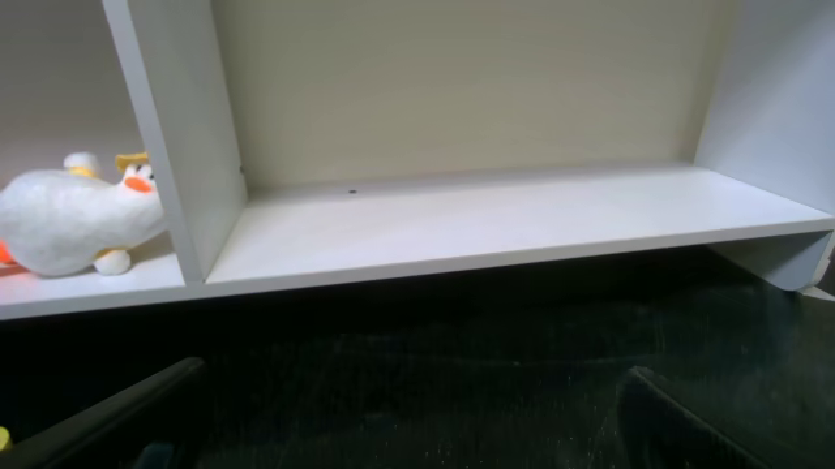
the white duck plush at [76, 219] distance from fingertips:
297 millimeters
